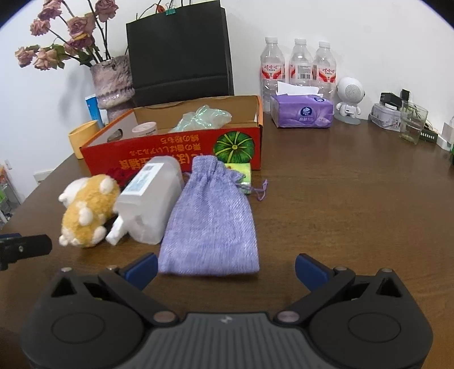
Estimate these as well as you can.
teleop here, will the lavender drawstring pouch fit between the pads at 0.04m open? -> no
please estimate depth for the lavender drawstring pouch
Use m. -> approximately 0.208m
